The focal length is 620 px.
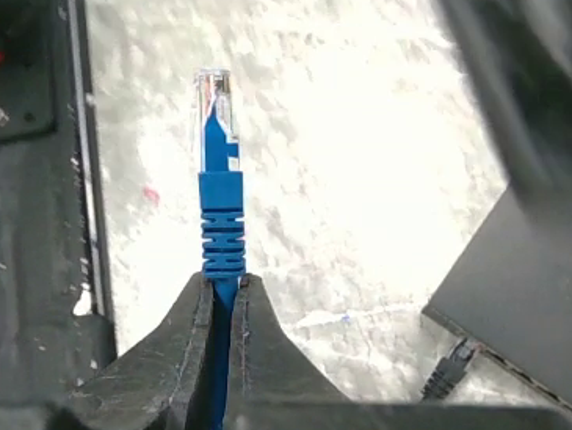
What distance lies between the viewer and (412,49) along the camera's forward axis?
0.39m

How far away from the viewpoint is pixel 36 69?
39.9 cm

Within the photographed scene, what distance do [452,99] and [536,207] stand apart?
8.8 centimetres

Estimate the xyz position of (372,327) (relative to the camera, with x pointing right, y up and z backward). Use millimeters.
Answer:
(47, -61, -341)

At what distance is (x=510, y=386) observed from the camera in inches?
12.87

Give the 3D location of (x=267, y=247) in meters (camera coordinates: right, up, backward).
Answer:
(-0.011, -0.019, -0.359)

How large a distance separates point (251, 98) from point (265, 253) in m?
0.10

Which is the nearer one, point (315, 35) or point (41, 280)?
point (41, 280)

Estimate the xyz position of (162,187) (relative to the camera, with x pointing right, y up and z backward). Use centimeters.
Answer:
(-7.6, 1.7, -37.5)

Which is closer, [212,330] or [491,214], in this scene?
[212,330]

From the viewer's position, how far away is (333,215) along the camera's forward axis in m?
0.36

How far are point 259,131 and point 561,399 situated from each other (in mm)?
219

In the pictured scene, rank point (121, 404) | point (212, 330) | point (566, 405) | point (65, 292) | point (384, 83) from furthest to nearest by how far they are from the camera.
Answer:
point (384, 83), point (65, 292), point (566, 405), point (212, 330), point (121, 404)

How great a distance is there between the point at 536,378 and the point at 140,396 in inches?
10.75

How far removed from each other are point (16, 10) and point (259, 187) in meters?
0.20

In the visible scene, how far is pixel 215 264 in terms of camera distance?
0.419ft

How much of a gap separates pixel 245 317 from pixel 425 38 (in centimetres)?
32.3

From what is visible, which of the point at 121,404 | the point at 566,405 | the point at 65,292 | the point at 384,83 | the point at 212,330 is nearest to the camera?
the point at 121,404

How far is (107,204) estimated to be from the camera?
37.4 centimetres

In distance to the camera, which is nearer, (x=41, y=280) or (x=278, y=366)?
(x=278, y=366)

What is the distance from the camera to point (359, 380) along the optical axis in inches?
13.11

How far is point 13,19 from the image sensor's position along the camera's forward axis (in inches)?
15.61

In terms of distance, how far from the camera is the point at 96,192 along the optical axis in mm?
376
